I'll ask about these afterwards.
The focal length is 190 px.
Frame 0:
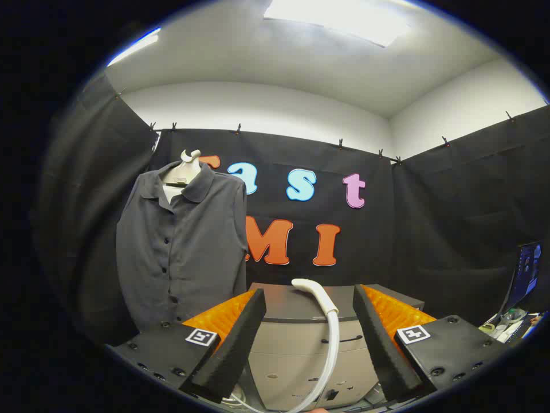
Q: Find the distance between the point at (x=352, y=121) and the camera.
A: About 225.7 centimetres.
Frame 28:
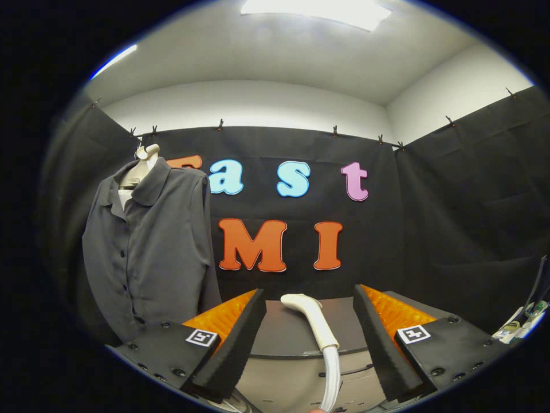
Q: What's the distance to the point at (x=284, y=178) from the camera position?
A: That's 117.0 centimetres.
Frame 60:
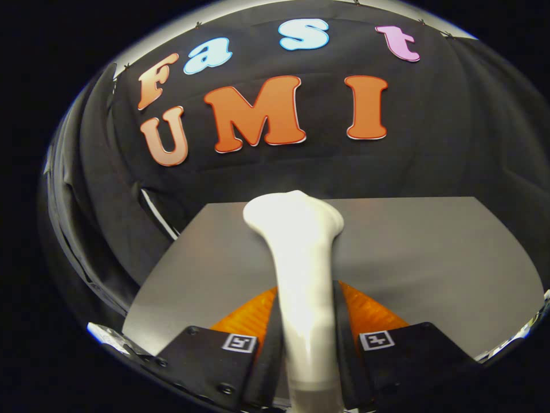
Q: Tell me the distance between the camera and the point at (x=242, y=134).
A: Depth: 73.5 centimetres.
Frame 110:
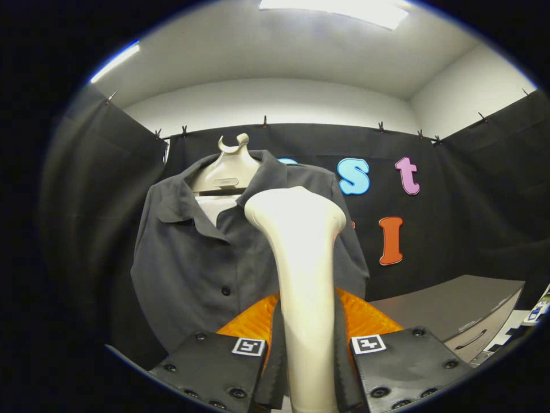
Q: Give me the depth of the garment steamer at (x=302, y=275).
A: Its depth is about 11.1 centimetres.
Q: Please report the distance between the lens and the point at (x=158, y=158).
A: Roughly 115.0 centimetres.
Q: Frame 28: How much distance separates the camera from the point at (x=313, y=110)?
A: Roughly 200.6 centimetres from the viewpoint.
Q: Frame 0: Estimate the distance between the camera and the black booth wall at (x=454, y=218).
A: Close to 82.1 centimetres.
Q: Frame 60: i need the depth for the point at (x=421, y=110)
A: It's 54.1 centimetres away.
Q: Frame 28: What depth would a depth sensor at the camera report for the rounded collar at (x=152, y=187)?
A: That's 39.1 centimetres.
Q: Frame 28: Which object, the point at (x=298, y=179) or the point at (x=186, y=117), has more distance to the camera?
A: Probably the point at (x=186, y=117).
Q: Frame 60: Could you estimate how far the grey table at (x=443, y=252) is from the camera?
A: The camera is 14.4 centimetres from the grey table at (x=443, y=252).
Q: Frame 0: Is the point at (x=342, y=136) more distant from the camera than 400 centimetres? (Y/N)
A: N
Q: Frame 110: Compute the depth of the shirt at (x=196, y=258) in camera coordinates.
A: It's 29.8 centimetres away.
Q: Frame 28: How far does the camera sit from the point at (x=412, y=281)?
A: 97.4 centimetres from the camera.
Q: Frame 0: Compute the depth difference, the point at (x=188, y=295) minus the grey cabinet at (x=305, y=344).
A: 7.6 centimetres more distance.
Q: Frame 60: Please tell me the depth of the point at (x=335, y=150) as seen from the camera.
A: I'd estimate 74.7 centimetres.
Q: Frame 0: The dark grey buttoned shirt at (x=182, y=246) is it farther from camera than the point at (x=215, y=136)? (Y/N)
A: N
